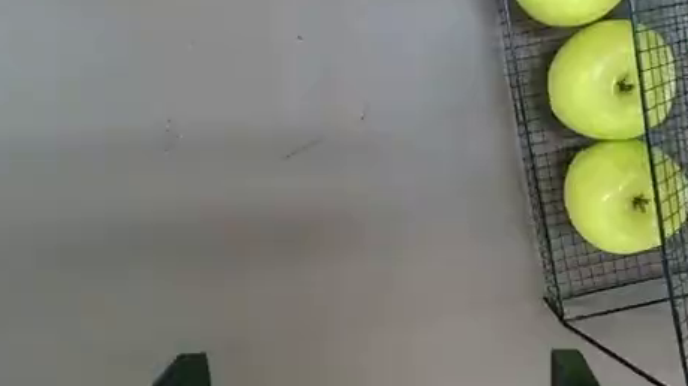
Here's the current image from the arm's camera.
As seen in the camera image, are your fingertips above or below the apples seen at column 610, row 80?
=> Below.
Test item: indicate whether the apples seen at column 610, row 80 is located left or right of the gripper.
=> Right.
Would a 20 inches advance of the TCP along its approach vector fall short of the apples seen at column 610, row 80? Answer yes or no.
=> No.
